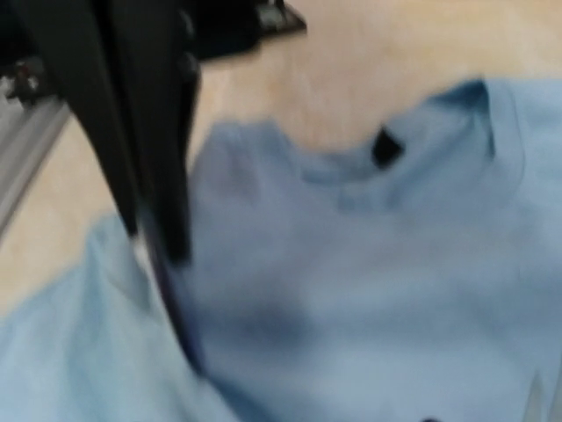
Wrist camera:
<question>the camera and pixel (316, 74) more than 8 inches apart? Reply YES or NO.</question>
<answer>YES</answer>
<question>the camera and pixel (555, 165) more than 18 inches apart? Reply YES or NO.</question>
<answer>NO</answer>
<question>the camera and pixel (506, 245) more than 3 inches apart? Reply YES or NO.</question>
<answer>YES</answer>
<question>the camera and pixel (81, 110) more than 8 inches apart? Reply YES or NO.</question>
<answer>NO</answer>
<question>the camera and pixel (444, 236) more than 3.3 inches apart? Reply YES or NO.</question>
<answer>YES</answer>
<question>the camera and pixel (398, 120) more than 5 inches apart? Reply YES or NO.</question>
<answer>YES</answer>
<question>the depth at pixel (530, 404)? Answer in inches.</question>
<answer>5.5 inches</answer>
